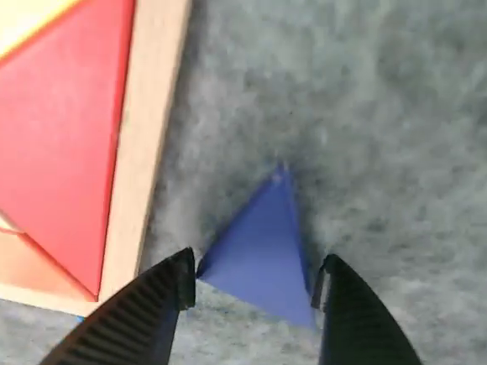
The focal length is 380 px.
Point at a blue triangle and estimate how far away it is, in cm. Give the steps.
Pixel: (254, 263)
Endpoints: (201, 263), (300, 246)
Apparent size = √((300 - 201)² + (263 - 246)²) = 100 px
Actual size ≈ 3.2 cm
Depth = focal length × actual size / apparent size = 380 × 3.2 / 100 = 12.2 cm
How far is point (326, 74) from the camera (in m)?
0.088
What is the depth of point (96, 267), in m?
0.118
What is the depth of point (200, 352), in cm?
15.5
